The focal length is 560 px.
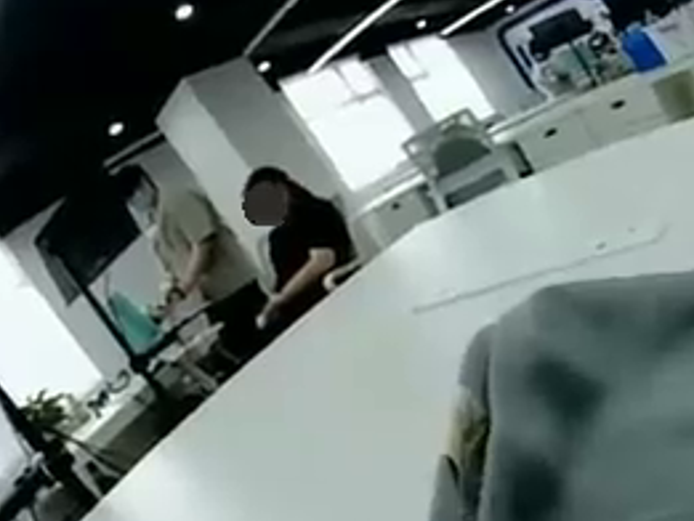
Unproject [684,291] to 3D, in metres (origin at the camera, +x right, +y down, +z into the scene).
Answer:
(0.156, 0.004, 0.230)

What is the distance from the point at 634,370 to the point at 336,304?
2.564 ft

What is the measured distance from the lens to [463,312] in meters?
0.52

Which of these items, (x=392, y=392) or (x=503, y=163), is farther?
(x=503, y=163)

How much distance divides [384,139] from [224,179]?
2.02 m

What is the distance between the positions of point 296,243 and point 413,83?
4.23 metres

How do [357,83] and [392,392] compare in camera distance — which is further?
[357,83]

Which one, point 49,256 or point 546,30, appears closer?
point 49,256

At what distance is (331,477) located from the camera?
1.144 ft

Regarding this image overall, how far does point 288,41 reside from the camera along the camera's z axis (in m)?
4.93

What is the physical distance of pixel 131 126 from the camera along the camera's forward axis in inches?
175.45

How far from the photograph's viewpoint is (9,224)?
4.19 metres

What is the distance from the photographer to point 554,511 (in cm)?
18.1

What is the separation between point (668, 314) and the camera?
0.744ft

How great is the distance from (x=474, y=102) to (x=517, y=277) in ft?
19.86

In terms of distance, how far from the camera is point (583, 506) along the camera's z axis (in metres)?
0.17

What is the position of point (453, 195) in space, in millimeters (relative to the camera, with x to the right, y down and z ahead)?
(534, -349, 2856)

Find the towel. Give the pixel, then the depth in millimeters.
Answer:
(687, 498), 149 millimeters
